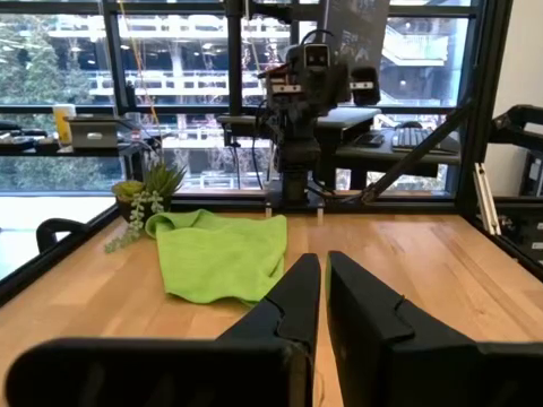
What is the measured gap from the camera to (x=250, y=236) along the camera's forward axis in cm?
62.1

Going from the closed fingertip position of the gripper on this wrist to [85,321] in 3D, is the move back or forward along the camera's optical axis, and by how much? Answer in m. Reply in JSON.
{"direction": "forward", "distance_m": 0.309}

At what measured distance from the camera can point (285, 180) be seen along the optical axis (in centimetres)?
76.3

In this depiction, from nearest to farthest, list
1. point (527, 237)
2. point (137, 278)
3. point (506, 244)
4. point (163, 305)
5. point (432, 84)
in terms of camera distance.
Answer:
point (163, 305), point (137, 278), point (506, 244), point (527, 237), point (432, 84)

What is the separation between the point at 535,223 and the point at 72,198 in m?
3.837

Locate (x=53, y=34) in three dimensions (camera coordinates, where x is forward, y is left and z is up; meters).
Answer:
(2.934, 1.698, 1.321)

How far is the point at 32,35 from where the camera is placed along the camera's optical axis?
2.947m

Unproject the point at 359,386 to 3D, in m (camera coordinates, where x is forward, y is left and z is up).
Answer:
(0.075, -0.018, -0.038)

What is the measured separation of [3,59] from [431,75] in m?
3.353

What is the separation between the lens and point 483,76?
64.7cm

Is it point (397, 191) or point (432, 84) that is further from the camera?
point (432, 84)

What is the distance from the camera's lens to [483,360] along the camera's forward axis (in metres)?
0.035

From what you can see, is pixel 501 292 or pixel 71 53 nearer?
pixel 501 292

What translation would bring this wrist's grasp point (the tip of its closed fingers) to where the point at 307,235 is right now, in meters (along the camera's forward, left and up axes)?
(0.533, -0.048, -0.037)

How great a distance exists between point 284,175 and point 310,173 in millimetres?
91

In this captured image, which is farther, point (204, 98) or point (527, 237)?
point (204, 98)

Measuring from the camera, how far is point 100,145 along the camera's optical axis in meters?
1.944

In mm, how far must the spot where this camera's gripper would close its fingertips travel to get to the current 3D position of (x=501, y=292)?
459

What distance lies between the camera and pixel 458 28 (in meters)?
2.583

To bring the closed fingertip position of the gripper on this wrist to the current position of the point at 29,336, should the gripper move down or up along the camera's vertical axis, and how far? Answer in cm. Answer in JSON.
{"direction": "down", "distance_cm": 12.1}

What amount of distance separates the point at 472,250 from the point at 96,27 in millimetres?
3217

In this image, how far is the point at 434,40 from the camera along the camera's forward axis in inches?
102.96

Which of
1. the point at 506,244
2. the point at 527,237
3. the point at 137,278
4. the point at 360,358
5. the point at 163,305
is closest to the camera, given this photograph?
the point at 360,358

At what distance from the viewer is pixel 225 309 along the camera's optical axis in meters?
0.439

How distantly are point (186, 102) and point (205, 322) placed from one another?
268.9 centimetres

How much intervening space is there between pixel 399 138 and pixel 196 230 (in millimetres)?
764

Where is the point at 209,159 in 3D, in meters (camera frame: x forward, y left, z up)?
(3.010, 0.496, 0.353)
